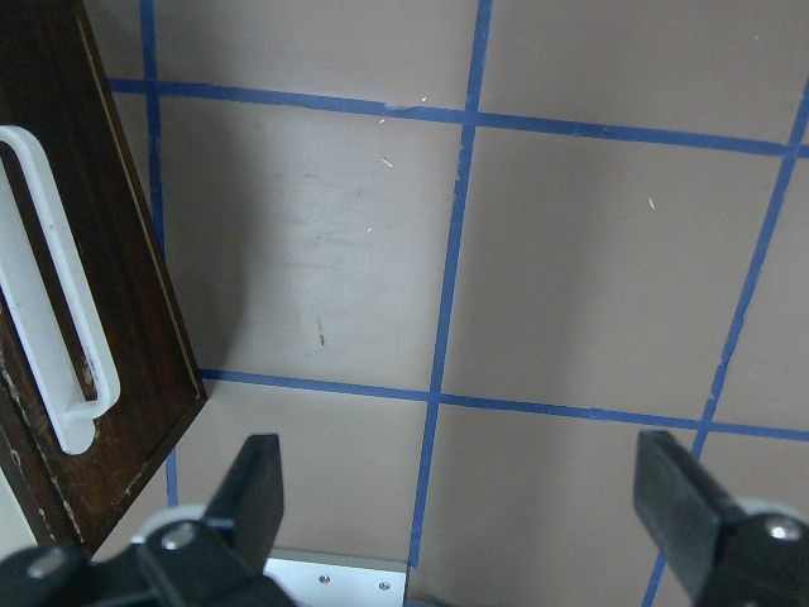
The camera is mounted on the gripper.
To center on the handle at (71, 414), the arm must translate left.
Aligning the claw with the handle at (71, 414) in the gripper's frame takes 211 millimetres to the left and 62 millimetres down.
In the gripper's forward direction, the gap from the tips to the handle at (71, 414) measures 164 millimetres.
